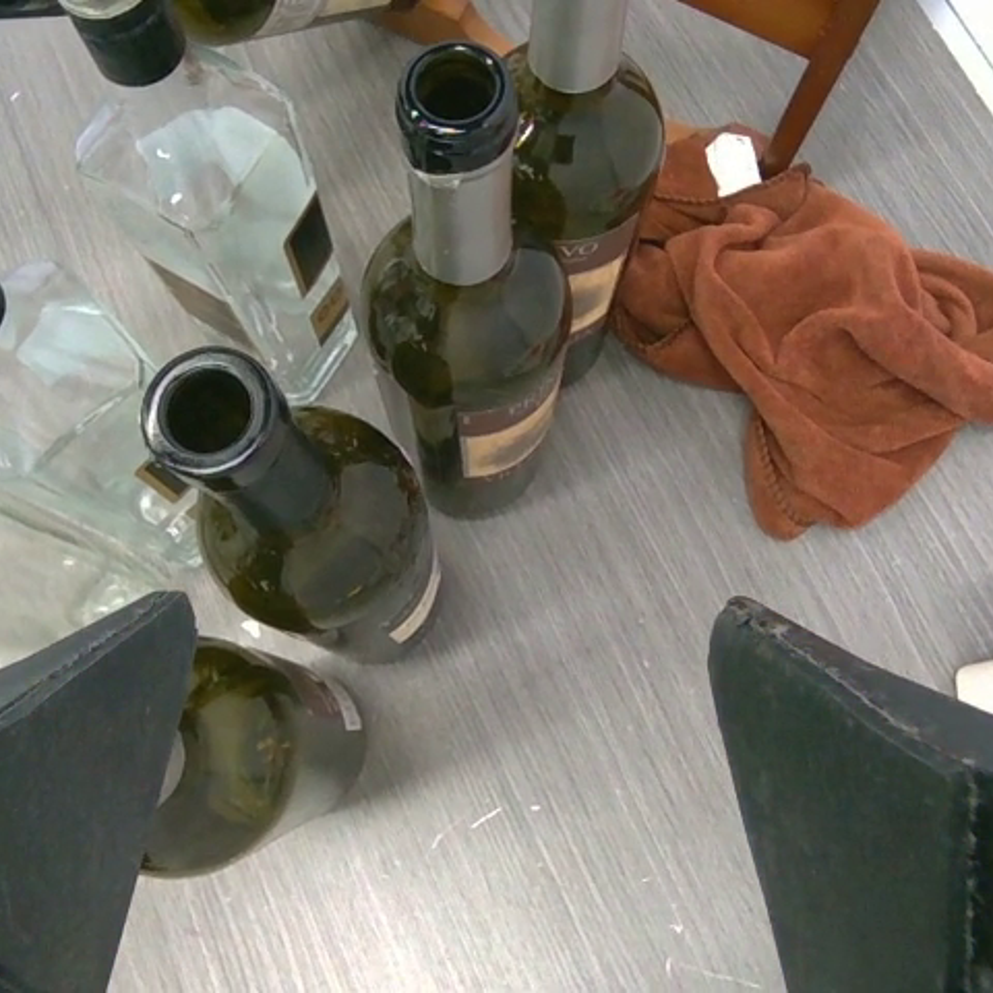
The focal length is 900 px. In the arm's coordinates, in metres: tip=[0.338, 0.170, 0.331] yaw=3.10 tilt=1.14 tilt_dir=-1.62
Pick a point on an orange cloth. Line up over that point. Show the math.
Orange cloth: pixel (869, 336)
Going straight down, the gripper lands at: (440, 708)
Gap right in the picture ≈ 0.207 m
Gap up in the picture ≈ 0.173 m
Picture right, in the arm's axes = (cos(yaw), sin(yaw)) = (cos(3.10), sin(3.10)) = (-0.999, 0.042)
Picture up, in the arm's axes = (-sin(yaw), cos(yaw)) = (-0.042, -0.999)
Move = gap right × picture right + gap up × picture up = 0.207 × (-0.999, 0.042) + 0.173 × (-0.042, -0.999) = (-0.214, -0.164) m
Goal = tip + move = (0.338, 0.170) + (-0.214, -0.164) = (0.124, 0.006) m
Distance to move = √((-0.214)² + (-0.164)²) = 0.270 m
Already lined up (within 0.02 m)? 0.270 ≥ 0.02, so no
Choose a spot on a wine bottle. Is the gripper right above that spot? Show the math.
Wine bottle: pixel (590, 149)
Going straight down, the gripper lands at: (440, 708)
Gap right in the picture ≈ 0.050 m
Gap up in the picture ≈ 0.175 m
Picture right, in the arm's axes = (cos(yaw), sin(yaw)) = (cos(3.10), sin(3.10)) = (-0.999, 0.042)
Picture up, in the arm's axes = (-sin(yaw), cos(yaw)) = (-0.042, -0.999)
Move = gap right × picture right + gap up × picture up = 0.050 × (-0.999, 0.042) + 0.175 × (-0.042, -0.999) = (-0.057, -0.173) m
Goal = tip + move = (0.338, 0.170) + (-0.057, -0.173) = (0.281, -0.003) m
Distance to move = √((-0.057)² + (-0.173)²) = 0.182 m
Lined up (within 0.02 m)? 0.182 ≥ 0.02, so no
